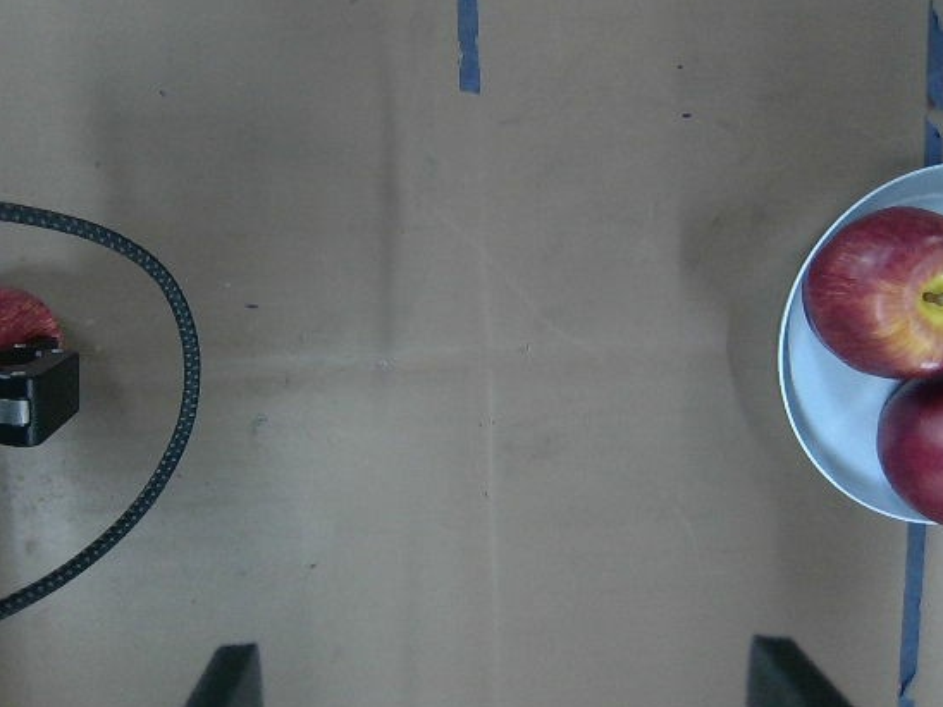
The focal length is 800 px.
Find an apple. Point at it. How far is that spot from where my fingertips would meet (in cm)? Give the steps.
Where the fingertips would meet: pixel (500, 661), depth ≈ 16.0 cm
Apple: pixel (897, 284), depth ≈ 34.4 cm
Ahead = object depth - fingertip depth = 34.4 - 16.0 = 18.4 cm
Right of the fingertips ≈ 18.6 cm
Down from the fingertips ≈ -9.7 cm
Straight-line distance = √(ahead² + right² + down²) = √(18.4² + 18.6² + (-9.7)²) = 27.9 cm
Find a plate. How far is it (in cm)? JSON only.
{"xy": [833, 401], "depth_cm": 41.6}
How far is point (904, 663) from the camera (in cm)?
44.7
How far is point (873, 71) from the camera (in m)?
0.400
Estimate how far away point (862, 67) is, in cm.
39.9
